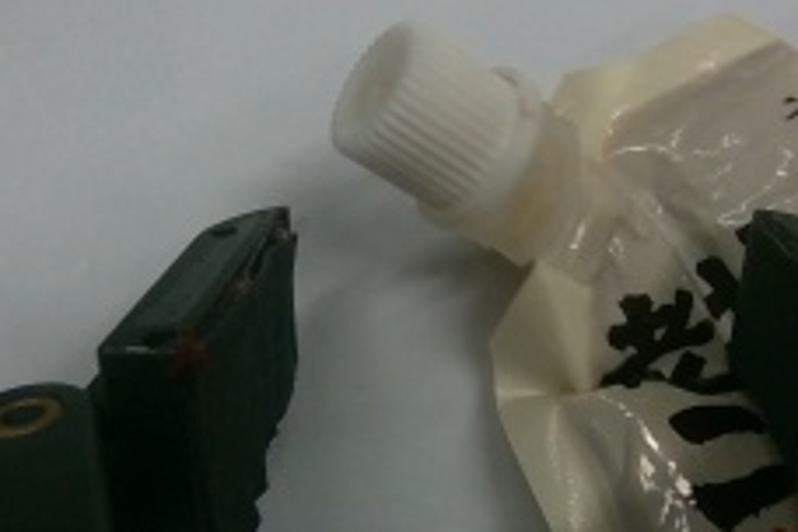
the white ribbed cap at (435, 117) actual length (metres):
0.023
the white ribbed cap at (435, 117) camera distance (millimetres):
84
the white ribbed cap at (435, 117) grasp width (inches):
0.6
